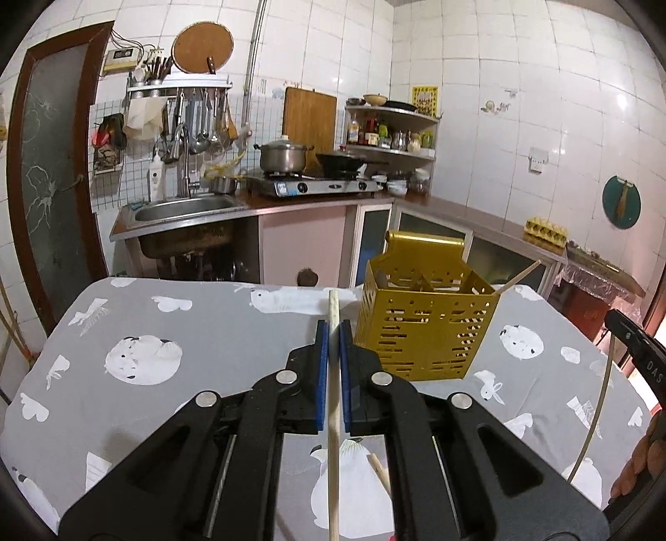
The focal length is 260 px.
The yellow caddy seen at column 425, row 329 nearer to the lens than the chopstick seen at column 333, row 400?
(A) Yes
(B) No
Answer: B
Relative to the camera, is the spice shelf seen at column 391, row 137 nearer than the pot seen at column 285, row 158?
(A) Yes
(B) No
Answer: B
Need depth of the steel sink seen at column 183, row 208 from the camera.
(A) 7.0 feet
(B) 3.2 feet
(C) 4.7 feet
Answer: B
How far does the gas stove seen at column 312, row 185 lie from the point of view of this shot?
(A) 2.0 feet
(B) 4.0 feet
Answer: B
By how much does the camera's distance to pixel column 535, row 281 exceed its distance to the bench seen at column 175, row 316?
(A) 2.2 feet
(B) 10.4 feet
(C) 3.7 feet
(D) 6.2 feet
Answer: A
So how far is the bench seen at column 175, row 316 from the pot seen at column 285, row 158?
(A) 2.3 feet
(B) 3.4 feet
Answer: B
